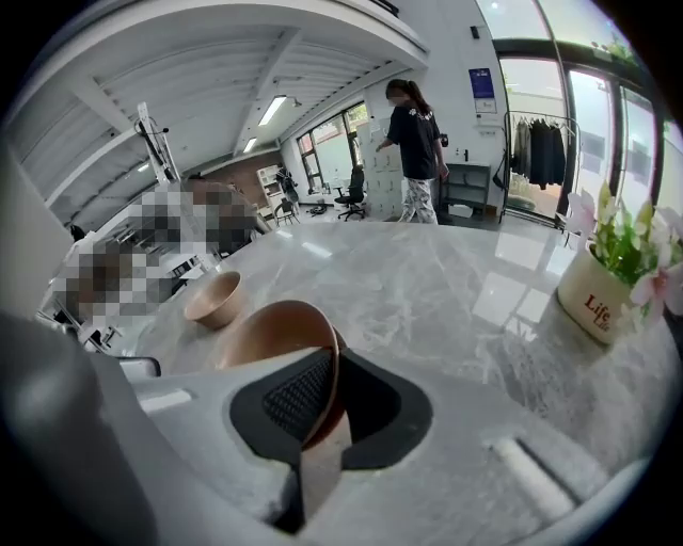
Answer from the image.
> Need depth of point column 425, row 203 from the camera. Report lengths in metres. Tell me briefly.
Approximately 1.24 m.
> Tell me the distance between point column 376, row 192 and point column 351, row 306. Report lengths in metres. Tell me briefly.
It comes to 3.34 m.
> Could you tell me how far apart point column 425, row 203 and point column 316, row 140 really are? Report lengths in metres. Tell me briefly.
Roughly 4.89 m.
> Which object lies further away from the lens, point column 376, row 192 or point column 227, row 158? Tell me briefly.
Point column 227, row 158 is farther.
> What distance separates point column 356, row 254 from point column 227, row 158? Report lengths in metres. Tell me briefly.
About 6.60 m, straight-line.
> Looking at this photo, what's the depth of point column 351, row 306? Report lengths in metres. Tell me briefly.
It's roughly 0.21 m from the lens.
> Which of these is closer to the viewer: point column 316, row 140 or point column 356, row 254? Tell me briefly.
Closer: point column 356, row 254
